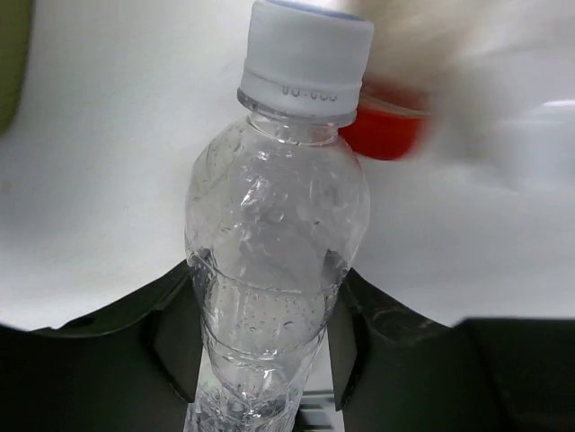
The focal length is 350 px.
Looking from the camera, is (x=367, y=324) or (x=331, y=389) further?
(x=331, y=389)

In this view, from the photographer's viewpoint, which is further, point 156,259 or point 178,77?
point 156,259

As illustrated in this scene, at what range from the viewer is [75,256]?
0.228m

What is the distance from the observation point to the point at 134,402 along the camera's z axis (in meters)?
0.070

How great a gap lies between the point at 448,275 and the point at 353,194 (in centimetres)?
7.4

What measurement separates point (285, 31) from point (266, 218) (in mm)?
55

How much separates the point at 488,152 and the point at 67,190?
0.707ft

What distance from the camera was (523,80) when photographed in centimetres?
13.1

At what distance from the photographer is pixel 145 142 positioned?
0.174 m

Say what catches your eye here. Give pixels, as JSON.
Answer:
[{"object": "clear bottle", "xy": [274, 234]}]

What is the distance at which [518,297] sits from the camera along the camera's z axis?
183 mm

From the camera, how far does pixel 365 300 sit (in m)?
0.091

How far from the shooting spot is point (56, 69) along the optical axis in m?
0.162

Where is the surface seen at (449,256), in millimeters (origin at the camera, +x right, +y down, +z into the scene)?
(85, 19, 177)

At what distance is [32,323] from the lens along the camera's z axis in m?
0.281

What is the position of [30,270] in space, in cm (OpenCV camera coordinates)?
(-17.5, 3.6, 24.5)

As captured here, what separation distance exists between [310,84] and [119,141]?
11.9 centimetres

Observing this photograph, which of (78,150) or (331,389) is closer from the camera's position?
(78,150)
